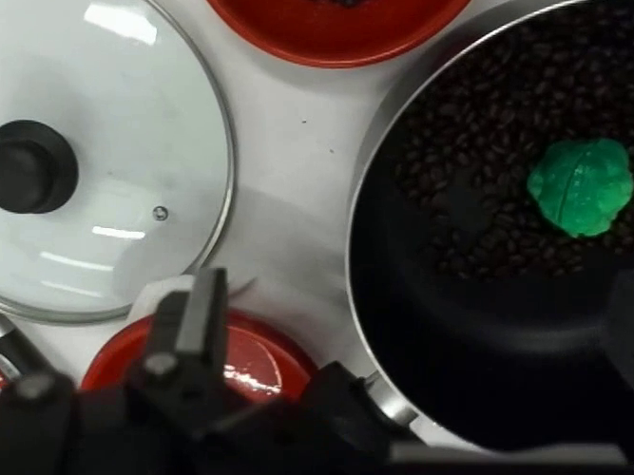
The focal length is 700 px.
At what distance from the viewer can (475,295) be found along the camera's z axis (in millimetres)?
462

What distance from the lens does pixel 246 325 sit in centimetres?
40.5

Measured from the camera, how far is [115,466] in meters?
0.11

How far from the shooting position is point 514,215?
44.1 centimetres

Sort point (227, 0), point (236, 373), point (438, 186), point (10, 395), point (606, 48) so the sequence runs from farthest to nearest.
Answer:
point (236, 373)
point (438, 186)
point (606, 48)
point (227, 0)
point (10, 395)

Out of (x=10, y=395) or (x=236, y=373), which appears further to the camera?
(x=236, y=373)

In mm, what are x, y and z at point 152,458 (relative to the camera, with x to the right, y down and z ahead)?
(-27, 36, 114)

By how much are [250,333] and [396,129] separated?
0.494 ft

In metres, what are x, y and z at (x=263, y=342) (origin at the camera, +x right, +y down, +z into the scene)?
(-0.031, 0.061, 0.405)

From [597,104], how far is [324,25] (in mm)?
164

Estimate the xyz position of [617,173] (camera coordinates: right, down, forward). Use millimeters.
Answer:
(161, -35, 381)

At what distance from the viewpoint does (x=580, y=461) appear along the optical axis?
0.10 metres

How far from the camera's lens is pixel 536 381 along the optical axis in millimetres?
447

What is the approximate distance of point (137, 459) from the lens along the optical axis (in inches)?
4.42

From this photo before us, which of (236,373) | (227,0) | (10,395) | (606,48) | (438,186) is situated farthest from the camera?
(236,373)

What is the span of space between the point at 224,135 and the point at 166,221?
7.3cm

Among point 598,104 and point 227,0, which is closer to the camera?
point 227,0

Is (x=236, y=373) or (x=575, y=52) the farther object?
(x=236, y=373)

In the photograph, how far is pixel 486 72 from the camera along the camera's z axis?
406mm

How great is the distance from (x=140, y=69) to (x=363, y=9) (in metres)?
0.14

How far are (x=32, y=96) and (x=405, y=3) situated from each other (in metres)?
0.24

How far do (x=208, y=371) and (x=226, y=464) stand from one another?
0.02 m

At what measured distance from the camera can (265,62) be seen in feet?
1.37
